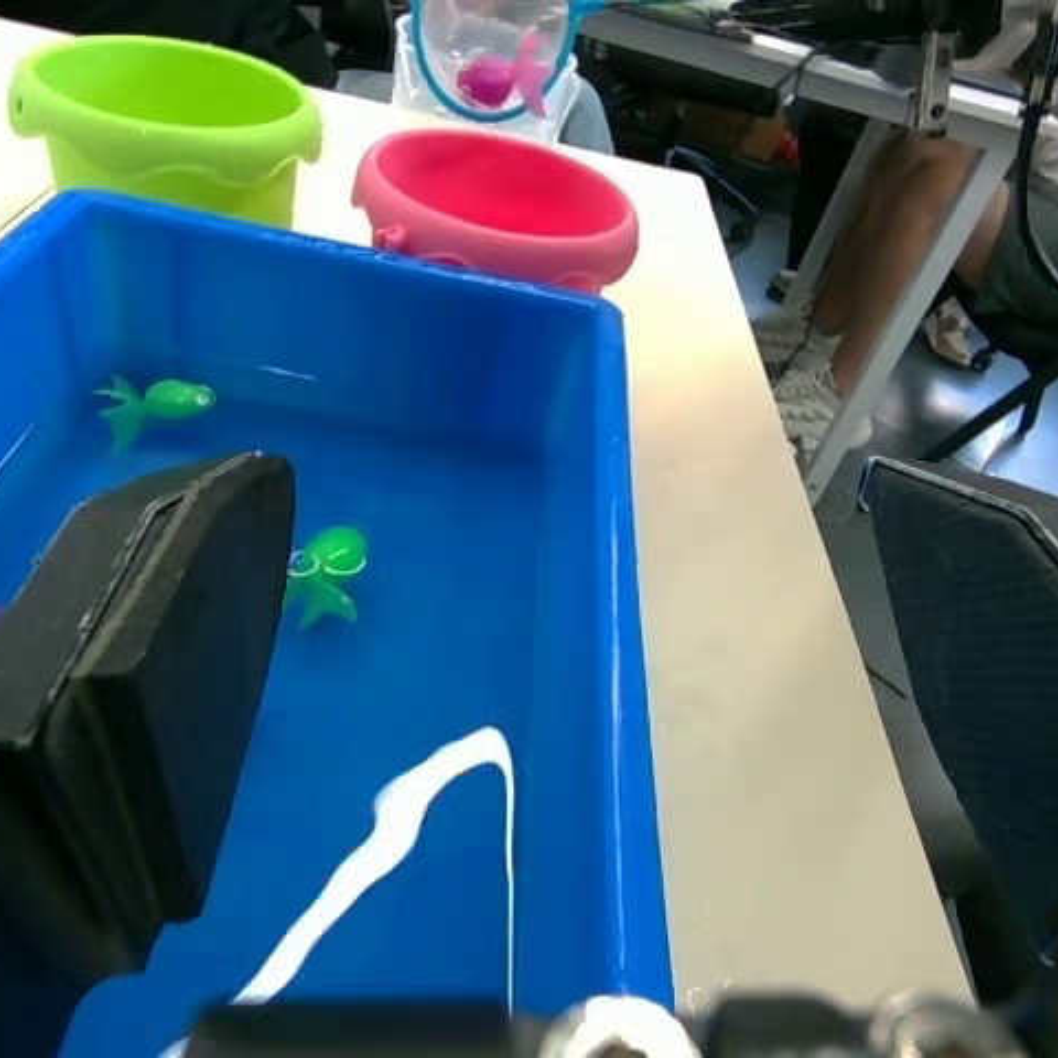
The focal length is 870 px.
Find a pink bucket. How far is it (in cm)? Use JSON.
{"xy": [468, 199], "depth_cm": 39.2}
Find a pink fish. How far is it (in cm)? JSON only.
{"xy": [486, 82], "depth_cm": 56.7}
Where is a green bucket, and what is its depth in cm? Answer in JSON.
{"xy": [188, 137], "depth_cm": 30.9}
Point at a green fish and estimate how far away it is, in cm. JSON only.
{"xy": [336, 556], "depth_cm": 25.3}
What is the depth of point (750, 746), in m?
0.264
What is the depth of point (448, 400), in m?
0.315
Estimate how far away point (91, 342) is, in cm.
29.7
